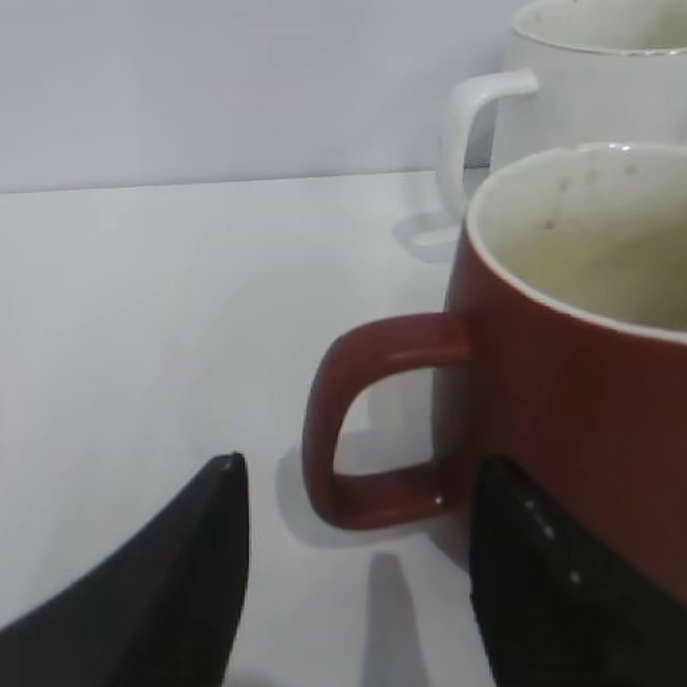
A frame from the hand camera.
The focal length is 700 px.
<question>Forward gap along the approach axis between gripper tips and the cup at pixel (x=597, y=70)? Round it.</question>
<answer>0.14 m</answer>
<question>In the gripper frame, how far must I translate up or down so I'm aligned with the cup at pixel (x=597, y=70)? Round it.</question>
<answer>up 0.07 m</answer>
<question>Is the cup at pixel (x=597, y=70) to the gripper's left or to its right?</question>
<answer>right</answer>
